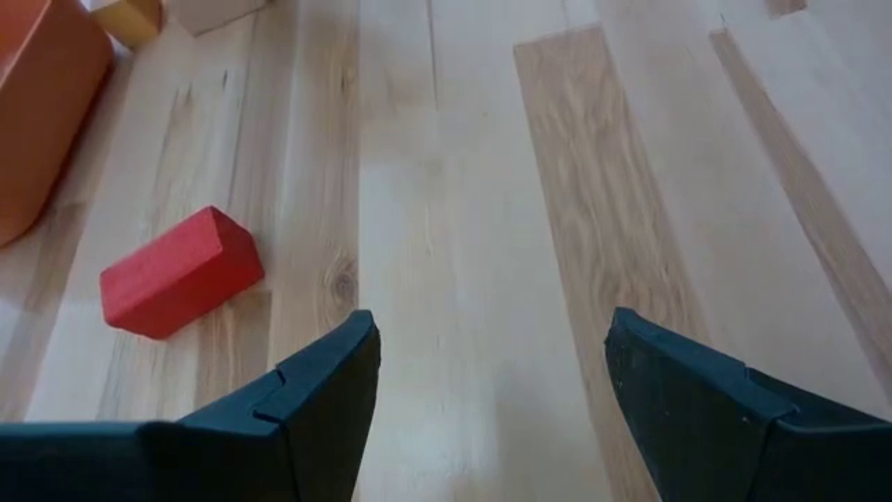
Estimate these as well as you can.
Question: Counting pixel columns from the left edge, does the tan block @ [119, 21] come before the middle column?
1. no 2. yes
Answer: 2. yes

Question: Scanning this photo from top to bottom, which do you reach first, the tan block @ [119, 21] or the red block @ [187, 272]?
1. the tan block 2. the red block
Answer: 1. the tan block

